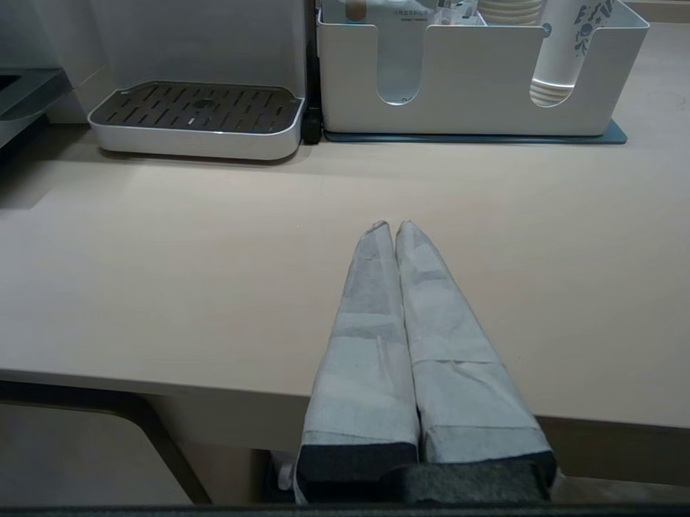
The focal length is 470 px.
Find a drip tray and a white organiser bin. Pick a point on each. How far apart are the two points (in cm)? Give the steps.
Drip tray: pixel (226, 108), depth: about 43.8 cm
White organiser bin: pixel (472, 101), depth: about 43.2 cm
Difference across the image: about 23.0 cm
Depth difference = 43.8 - 43.2 = 0.6 cm
Distance = sqrt(difference across the image^2 + depth difference^2) = sqrt(23.0^2 + 0.6^2) = 23.0 cm
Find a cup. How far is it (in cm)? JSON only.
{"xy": [562, 56], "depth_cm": 41.2}
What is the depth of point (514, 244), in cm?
35.1
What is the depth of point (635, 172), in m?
0.422
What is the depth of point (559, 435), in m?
0.265
